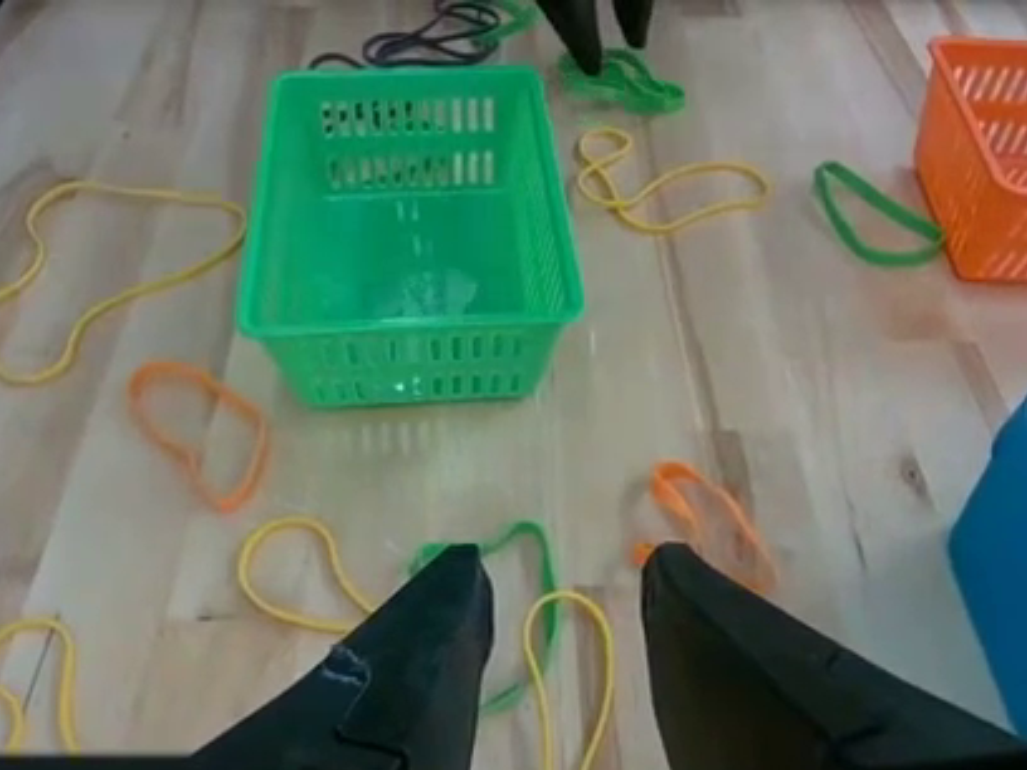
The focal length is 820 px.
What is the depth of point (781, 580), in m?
0.273
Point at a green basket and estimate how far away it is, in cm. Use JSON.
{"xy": [411, 285], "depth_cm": 34.9}
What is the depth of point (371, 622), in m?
0.081
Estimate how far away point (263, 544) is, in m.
0.277
